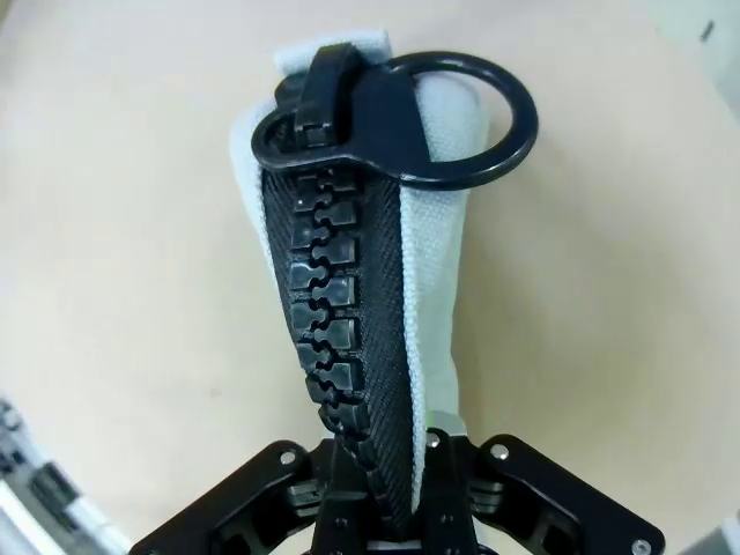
[INFO] the surface at (148, 463) distance from lens: 28.4 cm
[INFO] Euclidean distance the surface at (353, 109) to the surface at (21, 300): 37.2 cm
[INFO] distance camera to the surface at (223, 458): 25.6 cm
